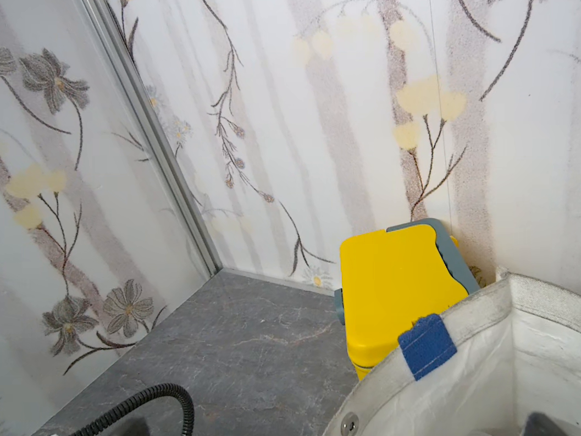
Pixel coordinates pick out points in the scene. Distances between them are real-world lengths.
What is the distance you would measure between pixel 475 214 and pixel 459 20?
0.773 ft

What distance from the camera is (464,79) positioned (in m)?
0.44

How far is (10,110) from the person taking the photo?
0.67 meters

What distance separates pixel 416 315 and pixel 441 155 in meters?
0.22

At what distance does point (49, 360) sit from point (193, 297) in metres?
0.28

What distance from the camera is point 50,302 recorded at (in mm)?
730

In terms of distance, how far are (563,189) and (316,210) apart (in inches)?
15.17

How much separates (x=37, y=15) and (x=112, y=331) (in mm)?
558

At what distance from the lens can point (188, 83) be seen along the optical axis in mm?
723

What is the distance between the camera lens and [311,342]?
62.9 cm

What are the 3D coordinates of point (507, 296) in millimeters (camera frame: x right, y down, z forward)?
(167, 56, 266)

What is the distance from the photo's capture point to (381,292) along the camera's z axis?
439 millimetres

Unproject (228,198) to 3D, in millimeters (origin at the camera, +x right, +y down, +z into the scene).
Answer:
(-128, -39, 821)

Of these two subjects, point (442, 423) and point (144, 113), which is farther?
point (144, 113)

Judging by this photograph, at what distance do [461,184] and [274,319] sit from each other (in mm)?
412

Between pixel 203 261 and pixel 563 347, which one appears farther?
pixel 203 261

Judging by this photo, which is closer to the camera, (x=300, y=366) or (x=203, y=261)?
(x=300, y=366)

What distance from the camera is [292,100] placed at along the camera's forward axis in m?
0.60

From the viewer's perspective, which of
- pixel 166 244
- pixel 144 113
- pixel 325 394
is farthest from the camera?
pixel 166 244

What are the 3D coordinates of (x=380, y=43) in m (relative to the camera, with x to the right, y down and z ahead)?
(0.119, -0.211, 0.480)

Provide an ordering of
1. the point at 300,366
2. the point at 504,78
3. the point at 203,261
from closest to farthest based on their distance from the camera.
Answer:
the point at 504,78 → the point at 300,366 → the point at 203,261

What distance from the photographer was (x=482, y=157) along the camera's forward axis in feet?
1.52

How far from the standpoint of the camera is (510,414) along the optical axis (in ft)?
1.01
